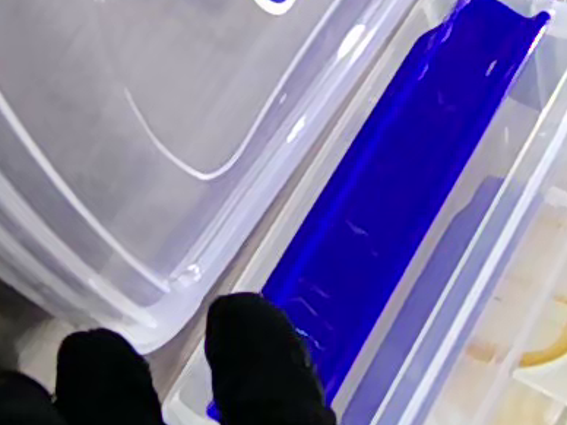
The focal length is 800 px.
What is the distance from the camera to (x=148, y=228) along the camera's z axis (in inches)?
7.69

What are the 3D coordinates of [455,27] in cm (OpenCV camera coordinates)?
(5.3, -5.9, 25.9)

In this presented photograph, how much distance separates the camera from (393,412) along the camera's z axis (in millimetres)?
225

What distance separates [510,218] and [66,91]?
5.54 inches

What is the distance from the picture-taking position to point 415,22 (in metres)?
0.266

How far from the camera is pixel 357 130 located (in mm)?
259

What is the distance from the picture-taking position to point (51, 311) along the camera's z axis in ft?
0.584

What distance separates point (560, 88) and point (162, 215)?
131mm

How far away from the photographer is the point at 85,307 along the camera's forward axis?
18.1 cm

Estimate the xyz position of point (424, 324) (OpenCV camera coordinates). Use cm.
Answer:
(3.7, 3.0, 23.2)

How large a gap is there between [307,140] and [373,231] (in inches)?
1.27

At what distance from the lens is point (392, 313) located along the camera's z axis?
0.236 metres

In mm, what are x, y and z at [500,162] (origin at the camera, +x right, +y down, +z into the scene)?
(63, -16, 248)

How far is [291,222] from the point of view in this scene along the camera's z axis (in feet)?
0.818

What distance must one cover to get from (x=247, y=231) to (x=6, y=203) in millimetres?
91

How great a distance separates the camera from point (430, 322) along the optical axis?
0.760 feet
